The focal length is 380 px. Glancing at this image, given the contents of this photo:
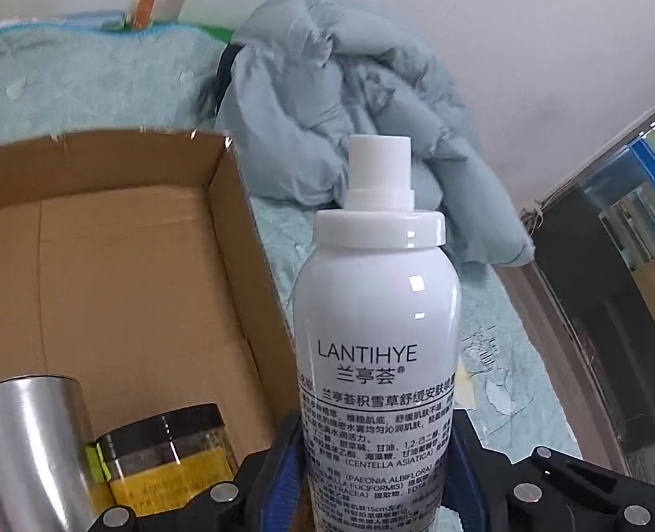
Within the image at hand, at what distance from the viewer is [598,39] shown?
90.5 centimetres

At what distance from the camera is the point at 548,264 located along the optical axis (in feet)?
6.91

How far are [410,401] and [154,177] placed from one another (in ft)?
1.10

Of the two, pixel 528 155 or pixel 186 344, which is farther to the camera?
pixel 528 155

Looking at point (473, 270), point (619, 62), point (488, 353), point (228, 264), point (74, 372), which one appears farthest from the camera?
point (619, 62)

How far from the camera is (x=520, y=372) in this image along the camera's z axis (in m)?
0.47

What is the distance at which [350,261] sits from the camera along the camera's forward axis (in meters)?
0.09

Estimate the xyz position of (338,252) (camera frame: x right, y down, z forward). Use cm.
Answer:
(0.2, -0.3, 8.7)

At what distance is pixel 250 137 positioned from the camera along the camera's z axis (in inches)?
14.82

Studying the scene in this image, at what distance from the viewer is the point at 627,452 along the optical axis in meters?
1.59

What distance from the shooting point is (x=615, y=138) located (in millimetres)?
1612

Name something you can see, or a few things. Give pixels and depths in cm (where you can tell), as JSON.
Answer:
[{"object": "white spray bottle", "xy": [378, 324], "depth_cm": 8.1}, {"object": "yellow-labelled jar", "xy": [167, 460], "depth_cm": 17.2}, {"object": "open cardboard box", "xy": [68, 156], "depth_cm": 26.5}, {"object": "steel cup", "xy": [37, 460]}]

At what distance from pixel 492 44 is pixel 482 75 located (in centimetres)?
12.6

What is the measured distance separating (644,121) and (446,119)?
2010mm

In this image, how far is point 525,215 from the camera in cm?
205.7

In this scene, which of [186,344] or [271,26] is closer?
[186,344]

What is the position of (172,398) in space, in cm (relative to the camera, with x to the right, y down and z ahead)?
(-12.0, 9.5, 25.9)

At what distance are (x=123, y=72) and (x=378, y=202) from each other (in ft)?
1.77
